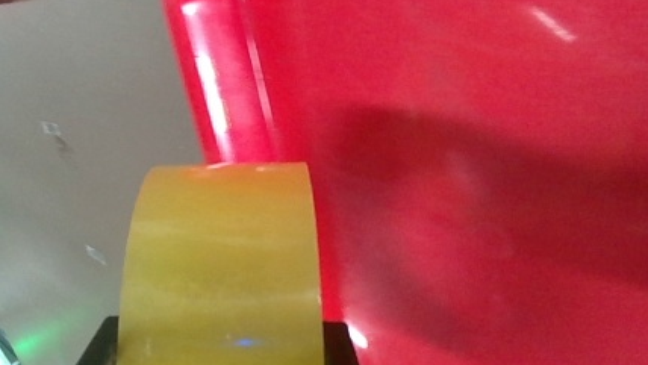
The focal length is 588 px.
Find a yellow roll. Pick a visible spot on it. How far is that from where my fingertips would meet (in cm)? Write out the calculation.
Where the fingertips would meet: at (229, 352), depth ≈ 16.4 cm
Yellow roll: at (221, 319), depth ≈ 13.7 cm
Ahead = object depth − fingertip depth = 13.7 − 16.4 = -2.7 cm
Right of the fingertips ≈ 0.0 cm
Down from the fingertips ≈ -1.7 cm
Total distance = √(ahead² + right² + down²) = √((-2.7)² + 0.0² + (-1.7)²) = 3.2 cm
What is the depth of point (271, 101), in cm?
28.4
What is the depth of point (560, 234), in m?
0.203
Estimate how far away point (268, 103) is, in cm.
28.6
